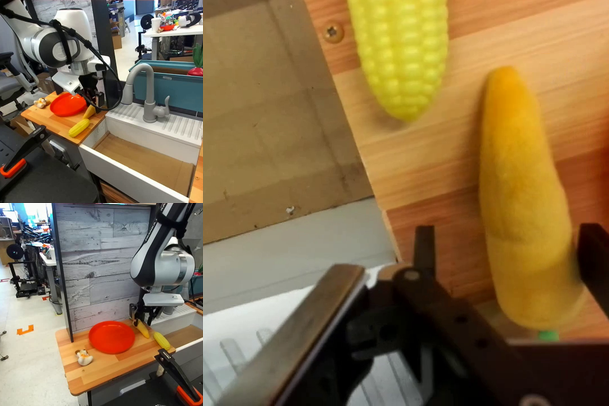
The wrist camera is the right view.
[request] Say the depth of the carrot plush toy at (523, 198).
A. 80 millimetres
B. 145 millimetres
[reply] B
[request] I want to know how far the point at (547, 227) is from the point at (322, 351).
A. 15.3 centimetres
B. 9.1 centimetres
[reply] B
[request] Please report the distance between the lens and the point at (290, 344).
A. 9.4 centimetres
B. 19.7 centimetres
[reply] A
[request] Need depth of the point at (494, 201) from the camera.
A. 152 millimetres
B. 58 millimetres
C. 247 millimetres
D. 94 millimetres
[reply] A
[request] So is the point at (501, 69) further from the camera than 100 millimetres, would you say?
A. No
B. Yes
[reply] B
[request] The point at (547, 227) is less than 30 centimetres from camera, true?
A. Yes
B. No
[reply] A
